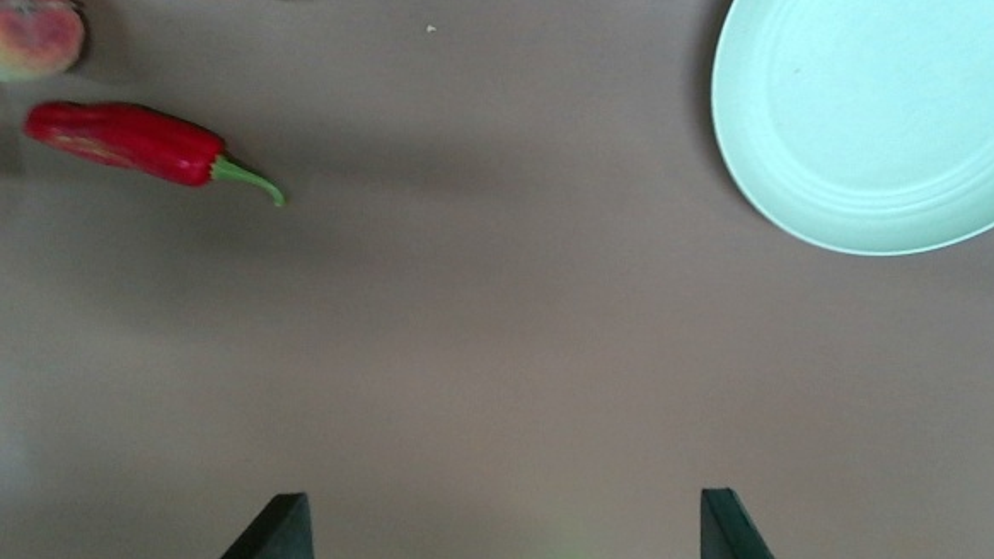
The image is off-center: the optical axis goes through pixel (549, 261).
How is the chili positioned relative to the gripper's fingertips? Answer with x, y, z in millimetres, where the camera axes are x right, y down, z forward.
(-263, -138, 260)
